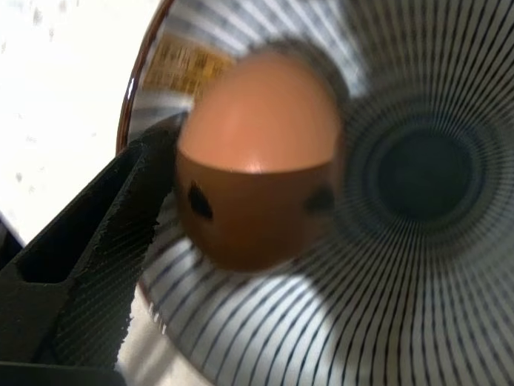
Given a 0.028 m finger opening, is the egg narrow enough?
No
To bring the egg to the striped bowl located at column 505, row 31, is the motion to the right or to the left in the image?
Right
In the image, to move the egg to the striped bowl located at column 505, row 31, is the direction down or up?
Up
